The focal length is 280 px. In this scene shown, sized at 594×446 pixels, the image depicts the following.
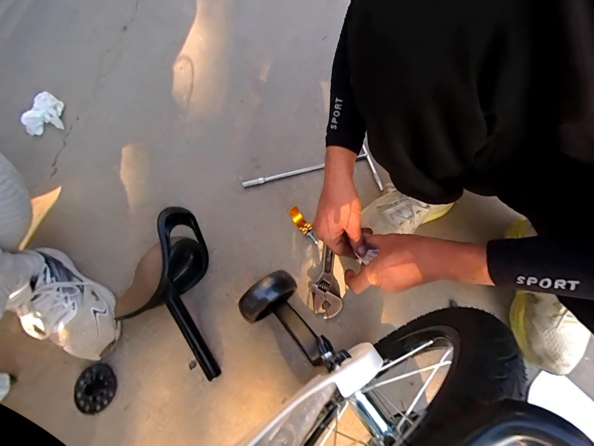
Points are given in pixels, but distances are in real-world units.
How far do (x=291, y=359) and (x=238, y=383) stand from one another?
0.327ft

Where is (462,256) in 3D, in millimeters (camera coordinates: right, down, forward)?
(189, 39, 315)

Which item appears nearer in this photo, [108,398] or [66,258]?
[108,398]

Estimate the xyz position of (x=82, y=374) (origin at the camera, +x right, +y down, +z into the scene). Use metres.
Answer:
(-0.371, 0.261, 0.476)

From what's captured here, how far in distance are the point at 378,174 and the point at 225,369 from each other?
0.497 m

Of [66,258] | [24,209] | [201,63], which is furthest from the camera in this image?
[201,63]

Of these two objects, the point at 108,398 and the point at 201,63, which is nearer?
the point at 108,398

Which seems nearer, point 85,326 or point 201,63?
point 85,326

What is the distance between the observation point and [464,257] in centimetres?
31.3

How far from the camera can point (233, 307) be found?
1.695ft

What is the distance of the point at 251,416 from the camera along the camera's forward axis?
0.455 metres

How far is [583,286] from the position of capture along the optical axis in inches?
9.79

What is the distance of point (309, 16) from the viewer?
32.76 inches

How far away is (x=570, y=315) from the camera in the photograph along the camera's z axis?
0.435m

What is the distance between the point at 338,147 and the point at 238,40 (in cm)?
63.8

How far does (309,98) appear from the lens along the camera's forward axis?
72.4 cm

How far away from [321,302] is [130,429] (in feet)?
1.227

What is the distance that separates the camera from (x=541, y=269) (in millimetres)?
272

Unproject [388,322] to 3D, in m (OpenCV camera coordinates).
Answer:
(0.168, 0.182, 0.507)

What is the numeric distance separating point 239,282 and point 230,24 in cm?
78.1

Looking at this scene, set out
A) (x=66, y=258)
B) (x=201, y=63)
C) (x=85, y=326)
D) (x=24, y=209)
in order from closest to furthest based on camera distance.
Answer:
(x=24, y=209)
(x=85, y=326)
(x=66, y=258)
(x=201, y=63)

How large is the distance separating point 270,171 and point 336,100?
27.4 centimetres

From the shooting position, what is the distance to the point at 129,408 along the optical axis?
461 mm
